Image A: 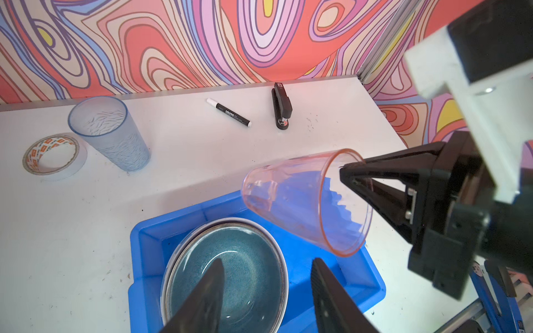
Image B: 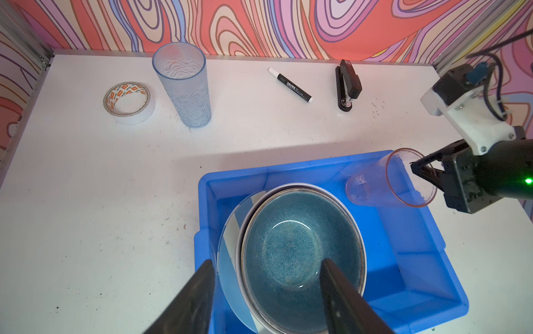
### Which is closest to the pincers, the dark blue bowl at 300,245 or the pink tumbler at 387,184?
the dark blue bowl

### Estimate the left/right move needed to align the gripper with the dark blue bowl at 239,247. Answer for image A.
left: 1.7 in

